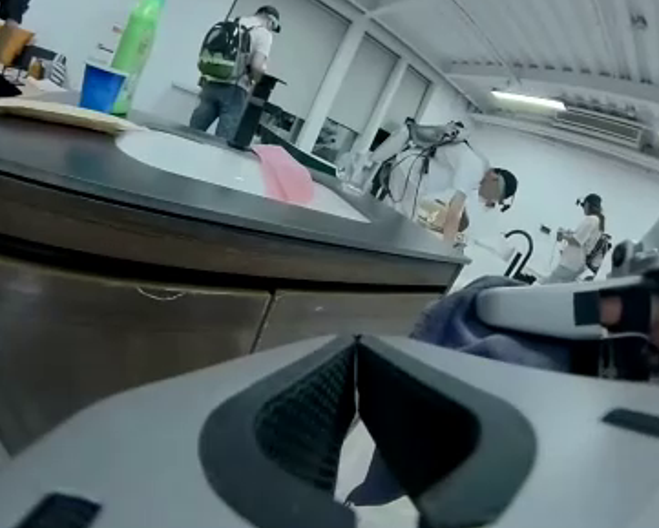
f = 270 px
Which is farther away in this picture, point (251,236) or point (559,119)? Answer: Point (559,119)
depth from camera for point (590,123)
[metres] Round it. Answer: 2.6 m
Can you measure point (559,119) to point (251,236) (metres)? Round it. Answer: 4.9 m
Can you tell me which is farther away, point (471,24) or point (214,168)? Answer: Point (471,24)
In three-dimensional space, how far apart are point (590,123) and point (471,24) (metres)? Round it. Answer: 2.3 m
